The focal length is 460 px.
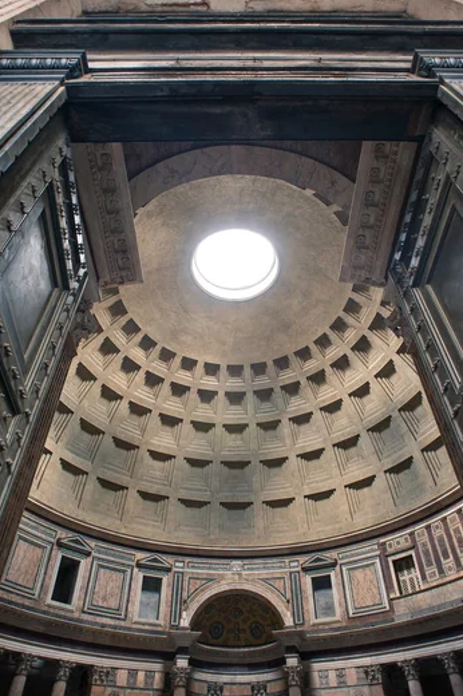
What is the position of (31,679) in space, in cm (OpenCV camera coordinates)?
(-567, 938, 1333)

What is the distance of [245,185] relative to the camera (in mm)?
15474

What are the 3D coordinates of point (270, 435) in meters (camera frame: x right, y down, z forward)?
(1.59, 3.51, 18.72)

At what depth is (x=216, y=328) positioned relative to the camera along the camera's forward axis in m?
18.8

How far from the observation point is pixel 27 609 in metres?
12.8

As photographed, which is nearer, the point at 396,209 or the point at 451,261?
the point at 451,261

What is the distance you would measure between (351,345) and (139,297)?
26.1 ft

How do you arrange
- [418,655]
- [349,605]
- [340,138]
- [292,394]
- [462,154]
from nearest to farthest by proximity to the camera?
[462,154] < [340,138] < [418,655] < [349,605] < [292,394]

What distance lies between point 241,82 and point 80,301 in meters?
4.12

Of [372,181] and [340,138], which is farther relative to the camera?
[372,181]

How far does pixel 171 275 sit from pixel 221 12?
34.7ft

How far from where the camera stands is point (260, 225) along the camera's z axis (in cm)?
1696

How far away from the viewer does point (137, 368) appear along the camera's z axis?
17738 millimetres

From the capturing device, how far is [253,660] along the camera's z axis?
15.0 meters

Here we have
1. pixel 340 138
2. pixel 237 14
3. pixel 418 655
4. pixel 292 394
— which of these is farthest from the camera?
pixel 292 394

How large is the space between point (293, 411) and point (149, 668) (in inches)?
379

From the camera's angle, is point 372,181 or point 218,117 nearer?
point 218,117

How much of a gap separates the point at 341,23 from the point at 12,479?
8519mm

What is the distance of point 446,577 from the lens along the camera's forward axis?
43.1 feet

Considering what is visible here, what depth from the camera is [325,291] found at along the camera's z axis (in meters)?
17.2

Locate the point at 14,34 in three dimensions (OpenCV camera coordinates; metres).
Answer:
(-3.11, -4.48, 6.57)

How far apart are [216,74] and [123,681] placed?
1522cm

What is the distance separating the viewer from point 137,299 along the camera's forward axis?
17.1m
